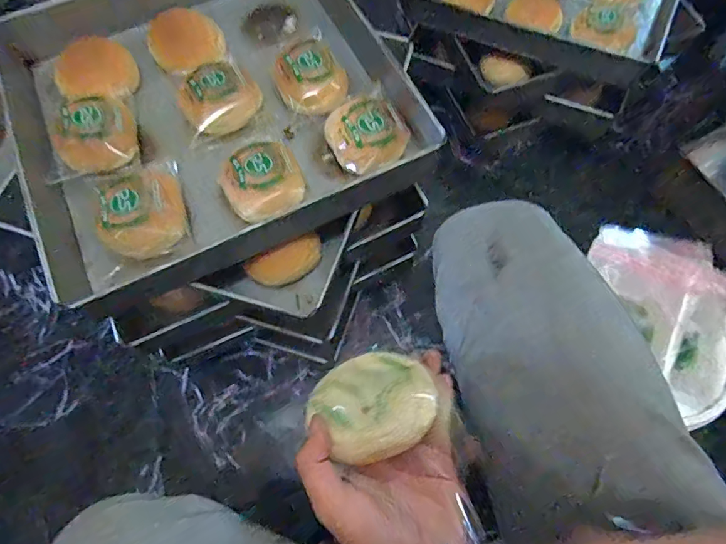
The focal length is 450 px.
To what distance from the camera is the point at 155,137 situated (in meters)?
0.550

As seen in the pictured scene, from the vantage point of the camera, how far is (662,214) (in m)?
0.823

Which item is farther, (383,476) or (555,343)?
(555,343)

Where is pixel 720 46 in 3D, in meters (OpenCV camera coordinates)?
(0.903, -0.570, 1.138)

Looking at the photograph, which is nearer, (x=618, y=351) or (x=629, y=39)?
(x=618, y=351)

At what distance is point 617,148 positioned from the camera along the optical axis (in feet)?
2.692

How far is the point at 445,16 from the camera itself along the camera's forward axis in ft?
2.592

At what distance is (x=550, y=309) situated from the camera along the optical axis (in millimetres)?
405

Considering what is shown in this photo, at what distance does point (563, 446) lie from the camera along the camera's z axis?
1.255ft

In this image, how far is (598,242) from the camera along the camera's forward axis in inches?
26.05

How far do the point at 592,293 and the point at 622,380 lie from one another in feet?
0.255

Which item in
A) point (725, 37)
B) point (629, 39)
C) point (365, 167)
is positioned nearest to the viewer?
point (365, 167)

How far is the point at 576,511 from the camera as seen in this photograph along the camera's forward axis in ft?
1.195

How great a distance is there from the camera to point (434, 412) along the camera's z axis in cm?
33.3

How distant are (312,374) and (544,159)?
24.03 inches

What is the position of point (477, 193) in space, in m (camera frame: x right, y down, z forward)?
(0.241, -0.164, 0.946)

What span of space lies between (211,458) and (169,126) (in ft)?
1.669

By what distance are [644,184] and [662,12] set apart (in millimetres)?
291

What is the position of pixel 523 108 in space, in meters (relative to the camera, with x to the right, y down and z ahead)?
(0.304, -0.310, 0.850)

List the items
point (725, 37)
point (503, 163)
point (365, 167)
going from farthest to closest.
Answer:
point (725, 37) → point (503, 163) → point (365, 167)

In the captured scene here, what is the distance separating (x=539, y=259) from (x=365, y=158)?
0.702ft

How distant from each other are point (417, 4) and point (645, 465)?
2.552 feet

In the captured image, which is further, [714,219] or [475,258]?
[714,219]
